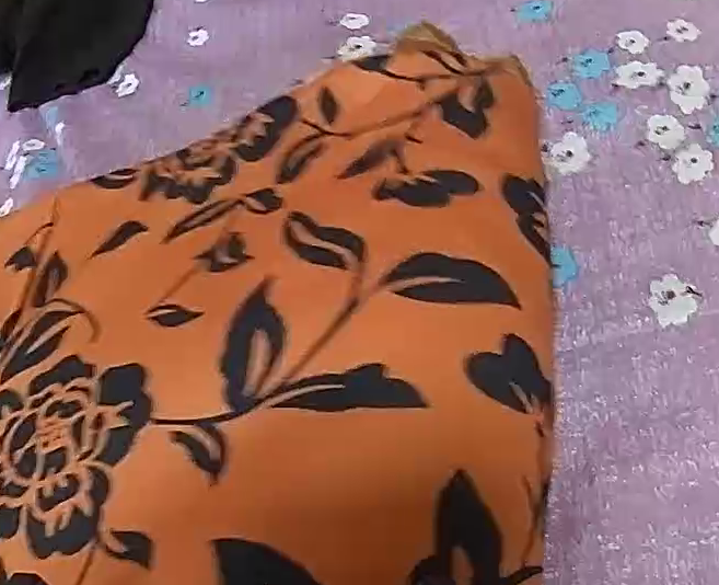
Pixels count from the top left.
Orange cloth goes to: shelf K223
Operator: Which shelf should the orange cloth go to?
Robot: Shelf K223
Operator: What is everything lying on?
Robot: It is all lying on a light purple cloth with small white and blue flowers.
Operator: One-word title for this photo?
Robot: Fabric
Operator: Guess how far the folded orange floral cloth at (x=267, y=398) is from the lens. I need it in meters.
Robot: 0.168
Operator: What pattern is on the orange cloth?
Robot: It has a dark pattern of flowers, leaves and stems.
